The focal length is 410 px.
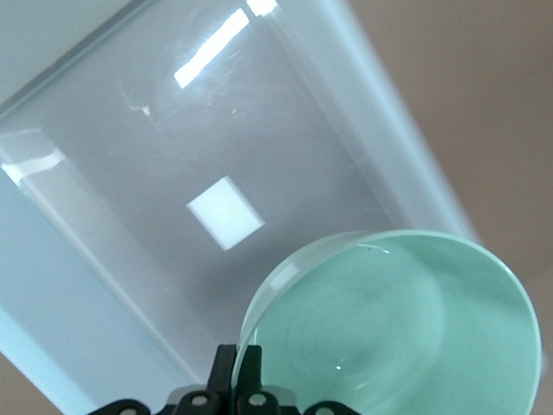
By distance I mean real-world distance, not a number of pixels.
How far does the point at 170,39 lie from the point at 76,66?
0.065 meters

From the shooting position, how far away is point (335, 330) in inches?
8.20

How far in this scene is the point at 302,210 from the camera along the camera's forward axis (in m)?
0.295

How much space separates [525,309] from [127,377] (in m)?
0.296

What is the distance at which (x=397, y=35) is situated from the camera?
0.265 m

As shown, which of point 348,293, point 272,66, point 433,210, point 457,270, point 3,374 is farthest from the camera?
point 3,374

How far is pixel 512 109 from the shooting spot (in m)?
0.282

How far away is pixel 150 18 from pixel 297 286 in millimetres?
192

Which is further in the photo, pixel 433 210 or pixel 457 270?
pixel 433 210

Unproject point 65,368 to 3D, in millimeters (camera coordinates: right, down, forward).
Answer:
(-175, 133, 325)

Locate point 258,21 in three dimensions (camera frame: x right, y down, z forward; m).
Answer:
(-0.012, -0.118, 0.259)

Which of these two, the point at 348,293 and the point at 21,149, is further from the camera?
the point at 21,149

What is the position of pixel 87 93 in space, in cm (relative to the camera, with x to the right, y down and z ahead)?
(-12.7, -7.6, 26.8)

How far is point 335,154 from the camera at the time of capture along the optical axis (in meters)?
0.285

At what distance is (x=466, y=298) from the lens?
190 millimetres

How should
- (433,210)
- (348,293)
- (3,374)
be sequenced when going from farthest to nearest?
(3,374)
(433,210)
(348,293)

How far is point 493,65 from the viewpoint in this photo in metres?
0.274

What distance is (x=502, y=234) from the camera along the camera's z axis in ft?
1.003

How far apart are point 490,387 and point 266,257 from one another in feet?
0.539

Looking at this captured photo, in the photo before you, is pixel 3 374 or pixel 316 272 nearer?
pixel 316 272

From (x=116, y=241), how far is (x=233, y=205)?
92 mm

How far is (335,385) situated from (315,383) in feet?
0.035

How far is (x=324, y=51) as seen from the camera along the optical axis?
0.266 meters
